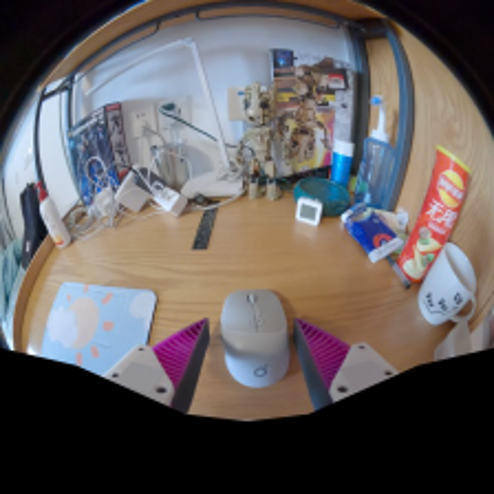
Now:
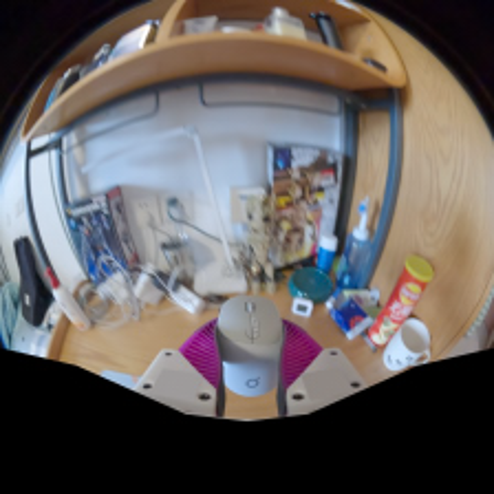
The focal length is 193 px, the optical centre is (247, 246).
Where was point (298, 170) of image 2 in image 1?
[302, 69]
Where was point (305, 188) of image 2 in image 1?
[311, 87]
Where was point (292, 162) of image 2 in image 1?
[294, 61]
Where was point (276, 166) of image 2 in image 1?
[277, 63]
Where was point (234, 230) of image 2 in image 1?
[233, 131]
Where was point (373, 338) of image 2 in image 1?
[406, 267]
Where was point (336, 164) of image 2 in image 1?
[345, 71]
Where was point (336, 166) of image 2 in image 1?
[345, 73]
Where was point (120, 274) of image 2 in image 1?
[109, 186]
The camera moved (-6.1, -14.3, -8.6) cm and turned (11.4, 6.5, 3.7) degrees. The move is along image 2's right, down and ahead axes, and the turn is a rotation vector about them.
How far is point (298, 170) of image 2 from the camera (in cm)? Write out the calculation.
Same point in image 1: (302, 69)
Lens distortion: too large to triangulate
Estimated depth ~ 42.2 cm
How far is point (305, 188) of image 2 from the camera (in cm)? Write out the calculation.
Same point in image 1: (311, 87)
Lens distortion: too large to triangulate
Estimated depth ~ 44.8 cm
